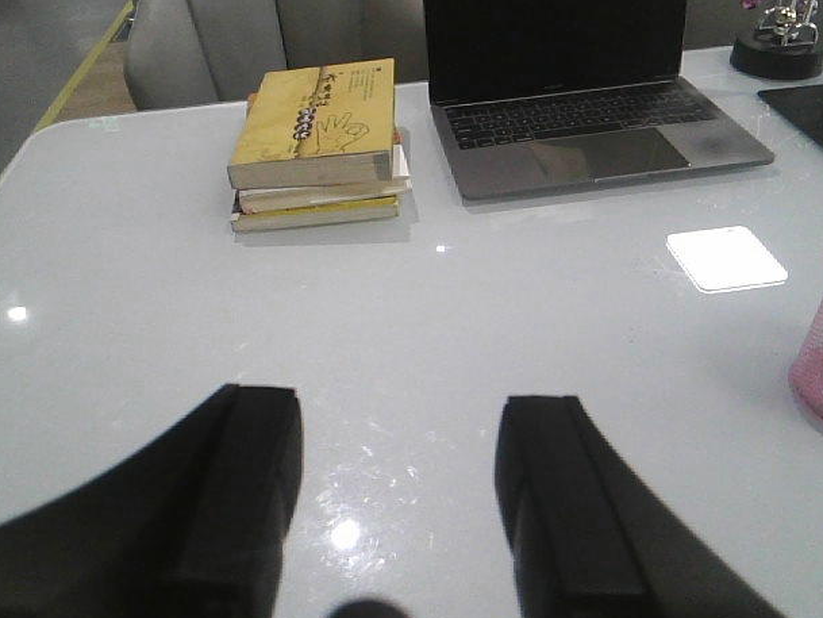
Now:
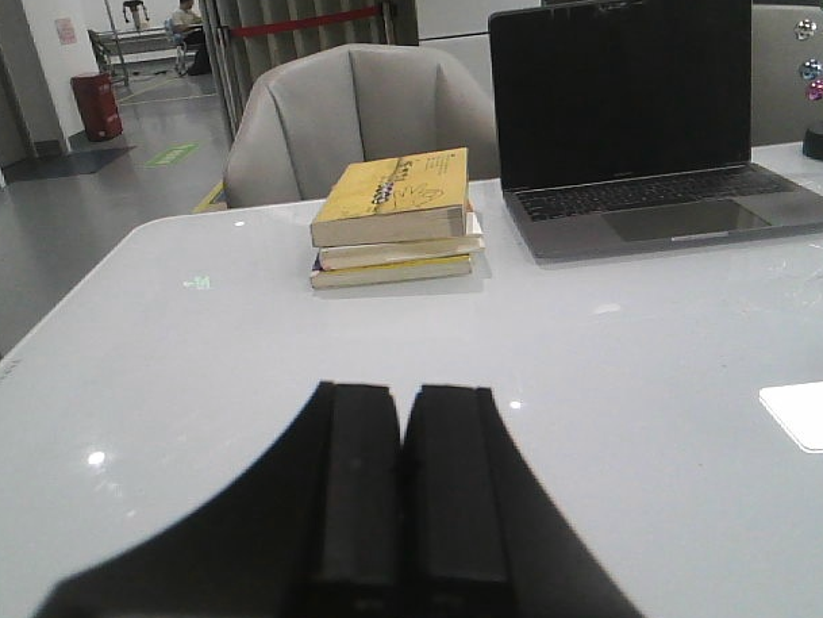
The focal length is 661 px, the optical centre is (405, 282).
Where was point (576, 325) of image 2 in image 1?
[499, 287]
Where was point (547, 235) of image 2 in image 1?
[474, 170]
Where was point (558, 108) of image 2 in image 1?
[491, 15]
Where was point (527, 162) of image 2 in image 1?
[457, 74]
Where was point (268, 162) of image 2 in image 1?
[174, 46]
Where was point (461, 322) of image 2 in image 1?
[387, 280]
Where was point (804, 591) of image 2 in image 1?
hidden
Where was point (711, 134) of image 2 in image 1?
[644, 46]
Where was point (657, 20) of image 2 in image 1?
out of view
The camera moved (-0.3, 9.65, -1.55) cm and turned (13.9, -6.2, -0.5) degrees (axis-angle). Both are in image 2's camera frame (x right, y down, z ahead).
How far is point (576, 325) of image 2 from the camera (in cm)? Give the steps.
In image 1: (499, 287)
Lens distortion: small
With the camera's turn undone = (499, 287) rotated by (-13.9, 6.2, 0.5) degrees = (577, 454)
Shift in y = 454 - 325 = 129 px
Pixels from centre = 454 - 282 = 172 px
Depth = (focal length · move down - pixels from centre · move ahead) / shift = (661 · 9.65 - 172 · (-1.55)) / 129 = (6378.65 - (-266.6)) / 129 = 6645.25 / 129 = 51.5 cm
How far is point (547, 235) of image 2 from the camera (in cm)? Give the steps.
In image 1: (474, 170)
Lens distortion: small
With the camera's turn undone = (474, 170) rotated by (-13.9, 6.2, 0.5) degrees = (547, 332)
Shift in y = 332 - 235 = 97 px
Pixels from centre = 332 - 282 = 50 px
Depth = (focal length · move down - pixels from centre · move ahead) / shift = (661 · 9.65 - 50 · (-1.55)) / 97 = (6378.65 - (-77.5)) / 97 = 6456.15 / 97 = 66.6 cm
